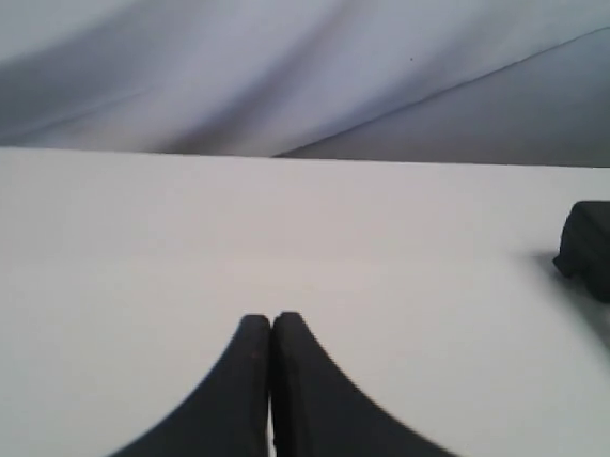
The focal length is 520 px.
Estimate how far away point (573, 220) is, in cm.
45.5
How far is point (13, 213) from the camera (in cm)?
57.0
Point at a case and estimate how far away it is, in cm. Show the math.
Pixel: (588, 246)
Endpoints: (581, 202), (581, 283)
Size in pixels = 283 - 202 = 81 px
Real size ≈ 7.2 cm
Depth = focal length · real size / size in pixels = 520 · 7.2 / 81 = 46.2 cm
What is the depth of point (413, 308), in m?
0.432
